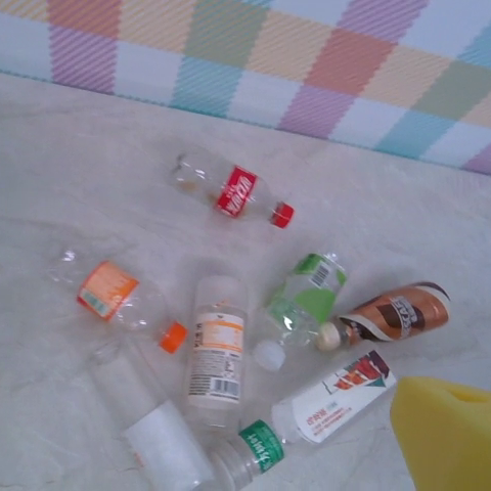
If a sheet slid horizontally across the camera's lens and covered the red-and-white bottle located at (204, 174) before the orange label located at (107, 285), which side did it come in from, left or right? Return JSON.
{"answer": "right"}

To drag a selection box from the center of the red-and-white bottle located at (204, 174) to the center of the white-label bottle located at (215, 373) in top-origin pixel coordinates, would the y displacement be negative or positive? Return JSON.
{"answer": "positive"}

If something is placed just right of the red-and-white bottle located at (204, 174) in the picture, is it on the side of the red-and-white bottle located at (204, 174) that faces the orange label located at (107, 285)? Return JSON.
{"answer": "no"}

